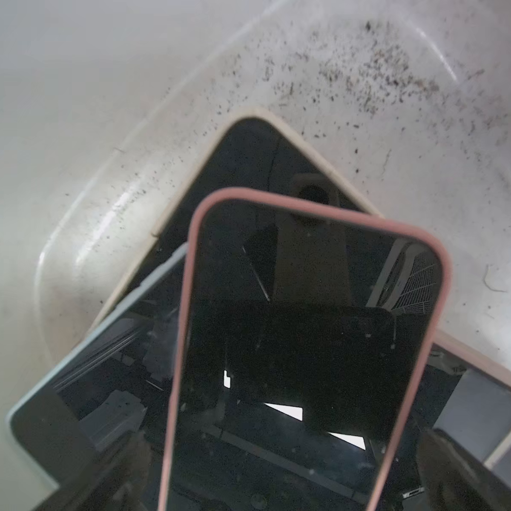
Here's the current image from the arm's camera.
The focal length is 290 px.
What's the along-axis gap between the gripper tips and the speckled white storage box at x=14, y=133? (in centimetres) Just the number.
9.9
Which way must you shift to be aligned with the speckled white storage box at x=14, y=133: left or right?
left
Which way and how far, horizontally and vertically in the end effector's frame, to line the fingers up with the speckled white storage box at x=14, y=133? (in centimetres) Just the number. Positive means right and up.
(-14.3, 8.0)
